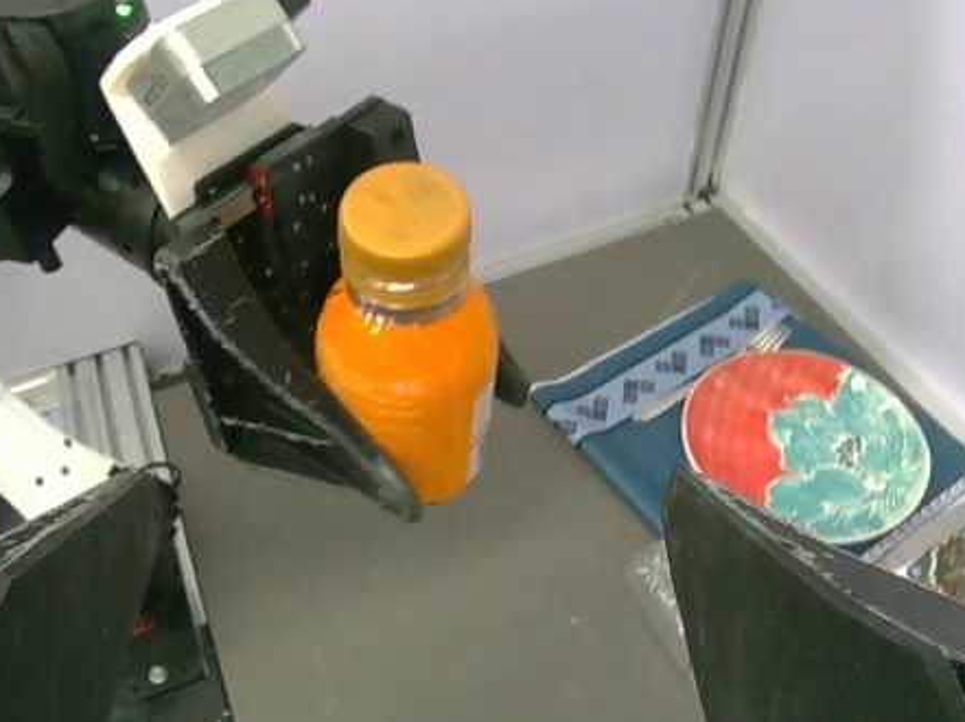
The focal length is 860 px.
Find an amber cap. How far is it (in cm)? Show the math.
Location: (403, 213)
Edges: (403, 162), (403, 307)
Size in the image = 307 - 162 = 145 px
Real size ~ 4.4 cm
Depth = focal length * real size / size in the image = 860 * 4.4 / 145 = 26.1 cm
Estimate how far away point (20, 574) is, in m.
0.097
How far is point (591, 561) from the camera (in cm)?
75.0
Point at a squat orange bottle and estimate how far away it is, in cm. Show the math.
Location: (410, 331)
Edges: (392, 458), (429, 167)
Size in the image = sqrt((429 - 392)**2 + (458 - 167)**2) = 293 px
Real size ~ 9.9 cm
Depth = focal length * real size / size in the image = 860 * 9.9 / 293 = 29.1 cm
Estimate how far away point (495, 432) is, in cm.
84.7
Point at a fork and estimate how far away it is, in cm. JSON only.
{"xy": [773, 338], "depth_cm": 89.3}
